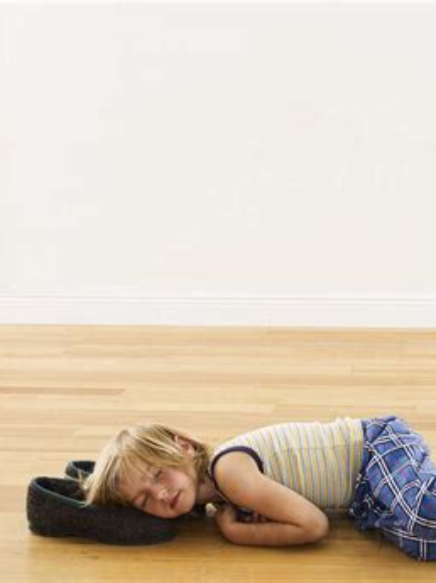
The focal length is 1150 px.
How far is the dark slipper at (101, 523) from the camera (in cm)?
214.6
